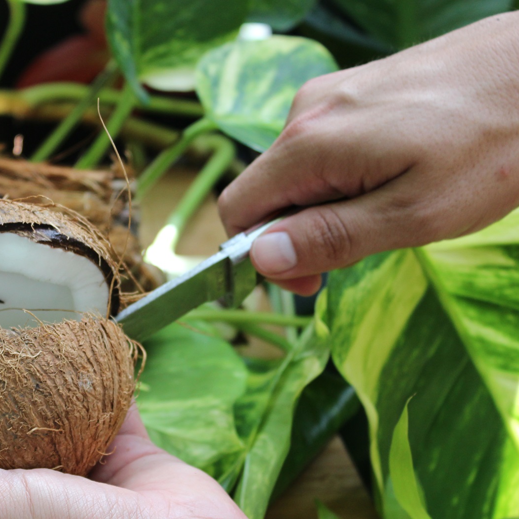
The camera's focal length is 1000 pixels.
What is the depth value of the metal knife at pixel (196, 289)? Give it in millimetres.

It's about 394 millimetres away.

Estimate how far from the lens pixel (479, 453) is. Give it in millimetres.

Maybe 437 millimetres.

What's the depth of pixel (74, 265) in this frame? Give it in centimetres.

The camera is 36 centimetres from pixel (74, 265).

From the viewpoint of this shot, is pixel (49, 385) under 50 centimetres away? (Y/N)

Y

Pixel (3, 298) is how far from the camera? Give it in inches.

Approximately 14 inches.

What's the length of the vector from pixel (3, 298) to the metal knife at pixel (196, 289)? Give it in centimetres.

They're about 8 centimetres apart.

